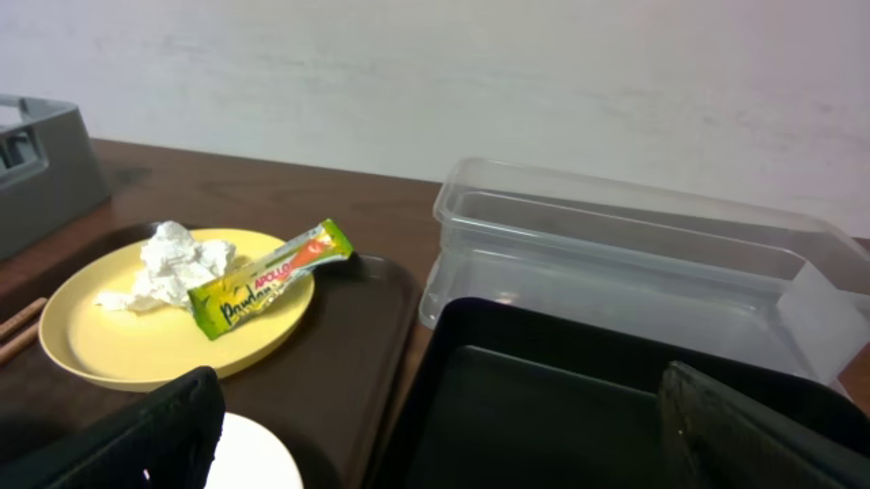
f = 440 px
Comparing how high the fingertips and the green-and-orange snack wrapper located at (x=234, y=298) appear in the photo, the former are lower.
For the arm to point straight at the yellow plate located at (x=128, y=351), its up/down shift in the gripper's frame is 12.5 cm down.
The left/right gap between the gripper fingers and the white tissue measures 19.3 cm left.
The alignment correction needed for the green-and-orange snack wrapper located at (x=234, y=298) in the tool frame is 15.3 cm left and 10.9 cm down.
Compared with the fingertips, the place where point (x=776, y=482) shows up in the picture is lower.
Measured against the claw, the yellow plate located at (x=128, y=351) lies left.
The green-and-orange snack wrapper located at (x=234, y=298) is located 28.8 cm from the end effector's fingertips.
